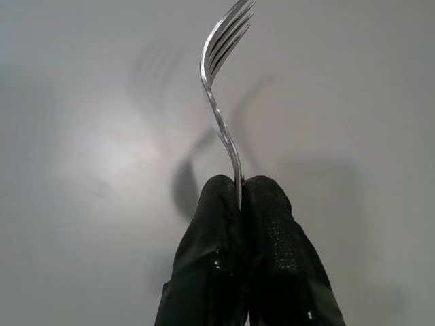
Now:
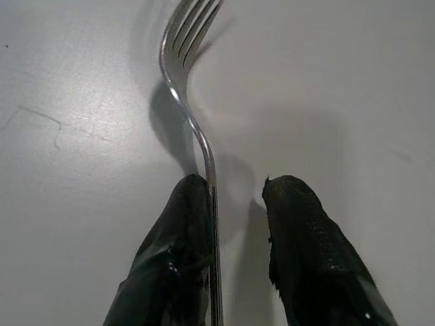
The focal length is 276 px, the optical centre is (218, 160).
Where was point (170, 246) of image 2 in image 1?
on the gripper
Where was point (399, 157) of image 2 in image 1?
out of view
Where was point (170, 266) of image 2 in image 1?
on the gripper
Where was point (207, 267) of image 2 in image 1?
on the gripper
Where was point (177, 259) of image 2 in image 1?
on the gripper
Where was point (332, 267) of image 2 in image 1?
on the gripper
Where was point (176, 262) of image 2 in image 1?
on the gripper
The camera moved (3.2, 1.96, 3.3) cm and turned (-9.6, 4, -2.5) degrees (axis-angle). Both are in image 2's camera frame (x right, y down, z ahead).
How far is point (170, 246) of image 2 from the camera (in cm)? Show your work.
In image 1: it moves with the camera, so can't triangulate
Estimated depth ≈ 6.4 cm
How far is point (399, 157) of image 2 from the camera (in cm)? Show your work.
In image 1: out of view, so can't triangulate
Estimated depth ≈ 14.2 cm
